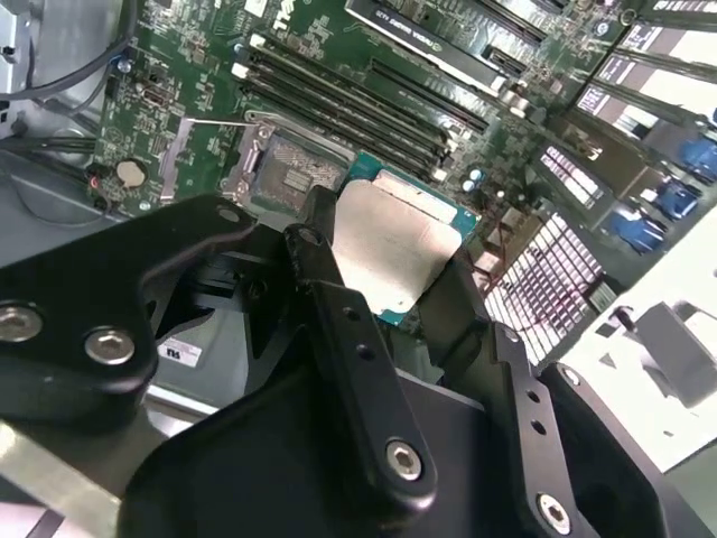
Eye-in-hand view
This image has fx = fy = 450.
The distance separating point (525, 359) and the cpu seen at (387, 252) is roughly fifty-nine millimetres.
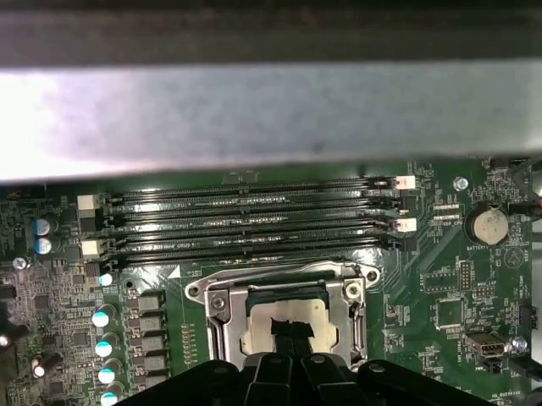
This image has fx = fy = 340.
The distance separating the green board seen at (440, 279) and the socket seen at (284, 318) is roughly ninety-one millimetres.
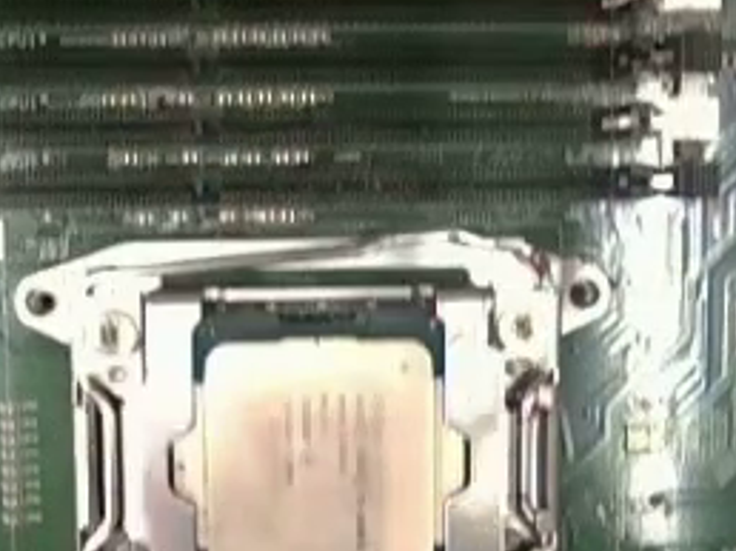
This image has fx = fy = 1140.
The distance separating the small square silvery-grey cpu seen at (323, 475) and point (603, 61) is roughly eighty-six millimetres.
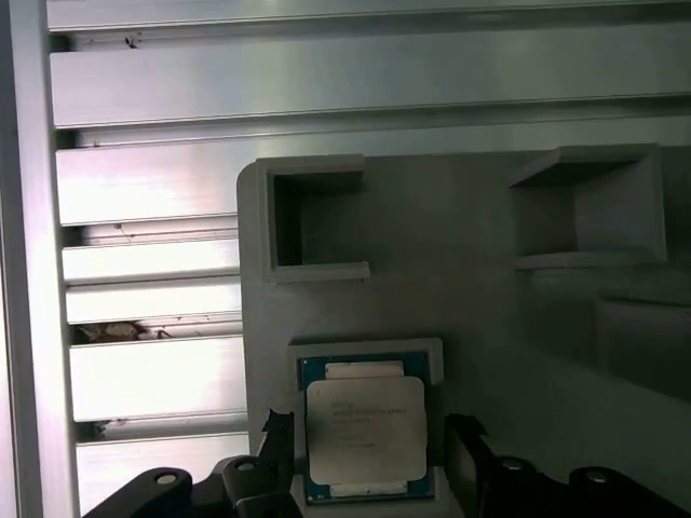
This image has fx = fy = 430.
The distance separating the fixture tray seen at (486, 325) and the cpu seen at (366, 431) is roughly sixty-three millimetres.
